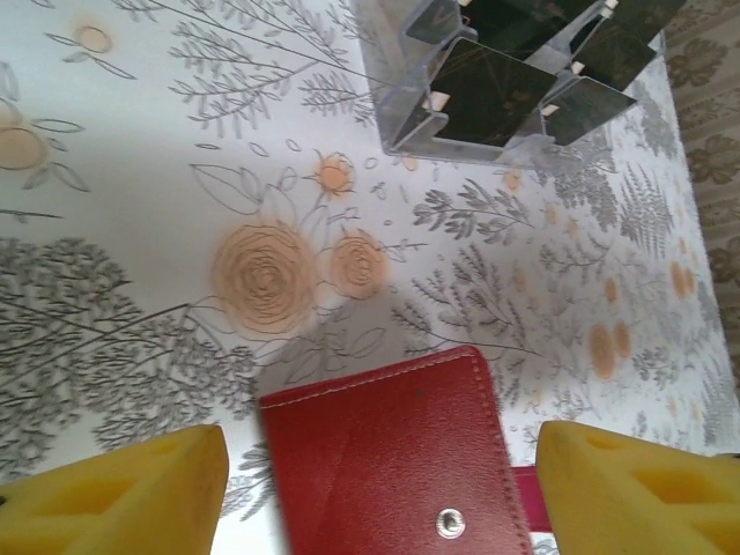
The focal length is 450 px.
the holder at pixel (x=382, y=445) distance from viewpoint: 14.3 centimeters
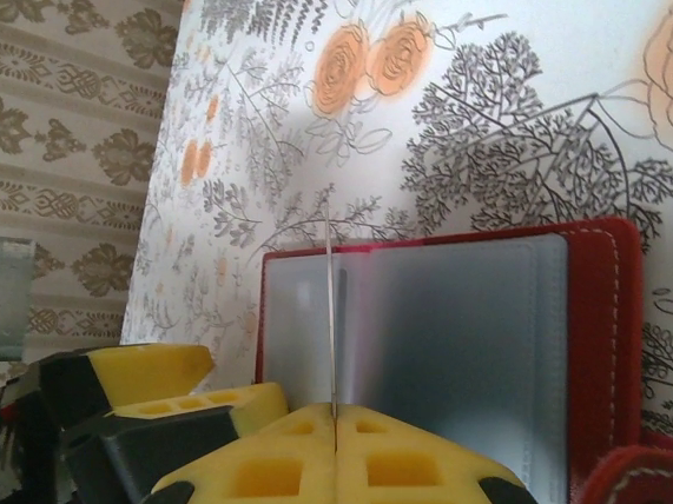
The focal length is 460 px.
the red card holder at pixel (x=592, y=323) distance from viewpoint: 9.2 centimeters
